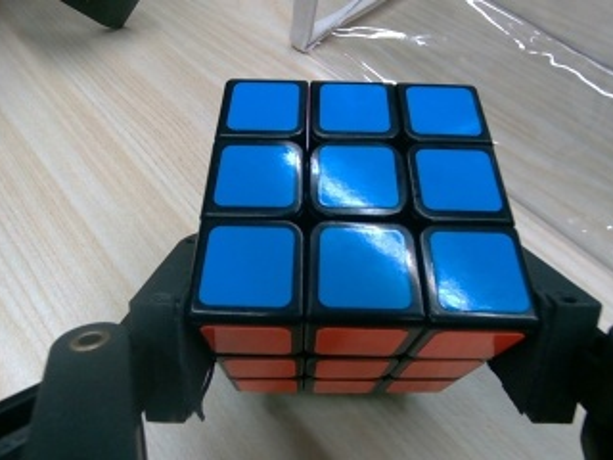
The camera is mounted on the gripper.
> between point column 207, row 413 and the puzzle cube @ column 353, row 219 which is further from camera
Point column 207, row 413
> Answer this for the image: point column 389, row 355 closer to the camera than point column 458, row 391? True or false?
True
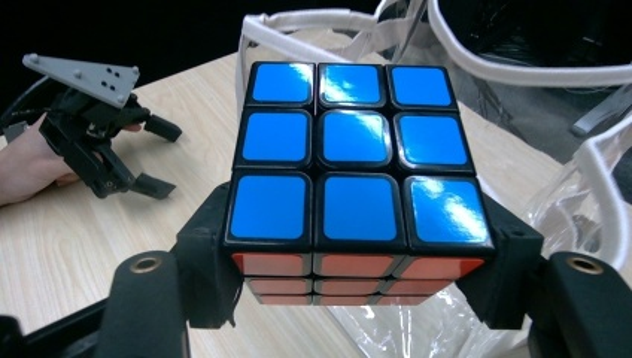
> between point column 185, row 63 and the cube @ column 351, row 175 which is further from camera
Point column 185, row 63
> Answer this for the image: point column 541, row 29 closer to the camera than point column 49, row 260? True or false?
False
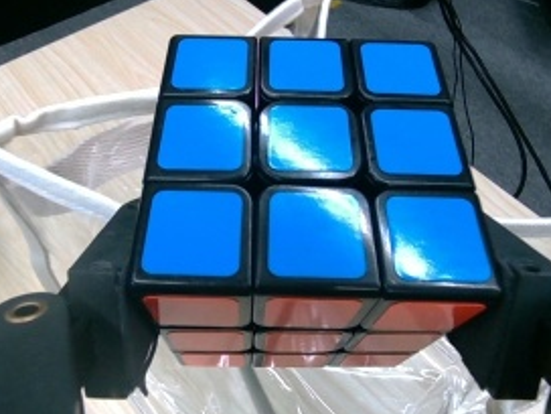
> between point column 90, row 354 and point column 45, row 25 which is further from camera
Point column 45, row 25
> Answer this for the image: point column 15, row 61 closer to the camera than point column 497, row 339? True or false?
False
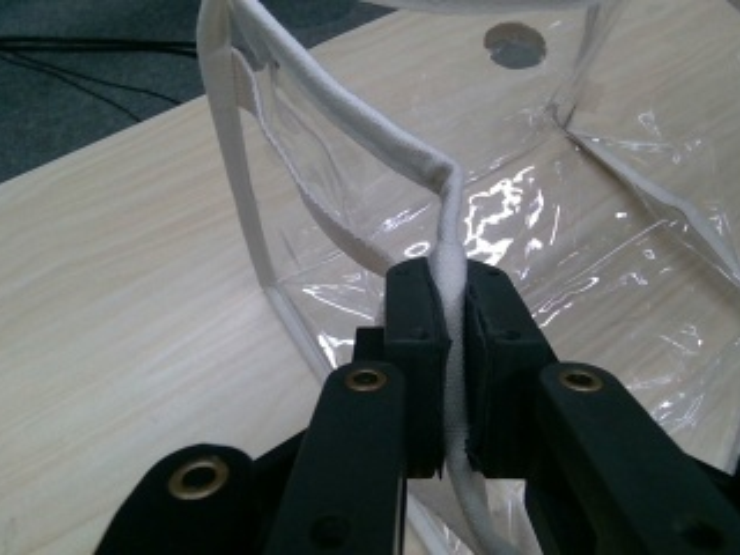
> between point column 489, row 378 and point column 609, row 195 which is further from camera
Point column 609, row 195
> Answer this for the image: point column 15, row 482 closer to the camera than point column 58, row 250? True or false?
True
